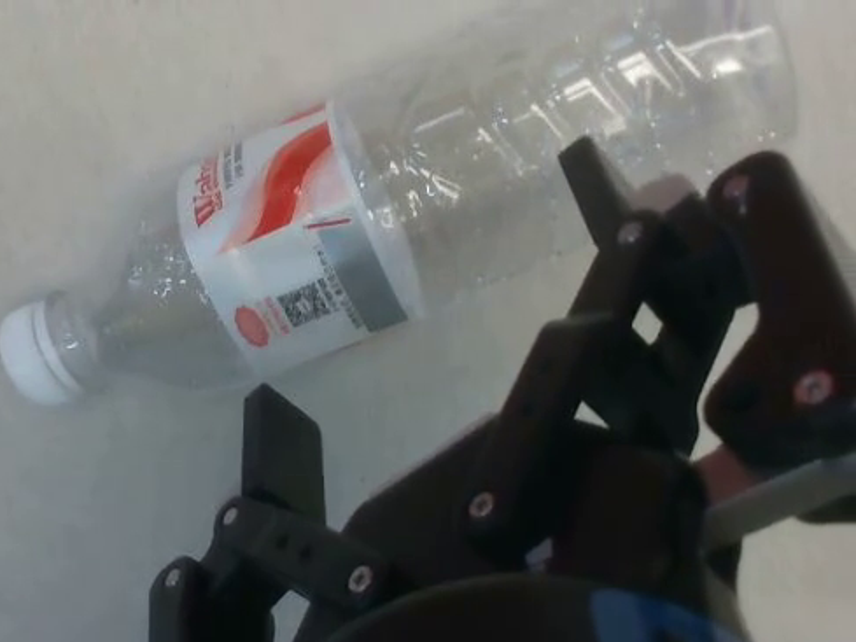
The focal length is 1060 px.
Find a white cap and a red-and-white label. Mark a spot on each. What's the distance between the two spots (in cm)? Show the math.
White cap: pixel (41, 376), depth: about 31.6 cm
Red-and-white label: pixel (282, 254), depth: about 27.6 cm
Difference in the image plane: about 7.8 cm
Depth difference = 31.6 - 27.6 = 4.0 cm
Straight-line distance = sqrt(difference in the image plane^2 + depth difference^2) = sqrt(7.8^2 + 4.0^2) = 8.8 cm
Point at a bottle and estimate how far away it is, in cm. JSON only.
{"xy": [413, 191], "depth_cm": 26.8}
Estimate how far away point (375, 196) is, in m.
0.269
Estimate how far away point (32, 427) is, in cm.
38.2
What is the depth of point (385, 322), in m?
0.291
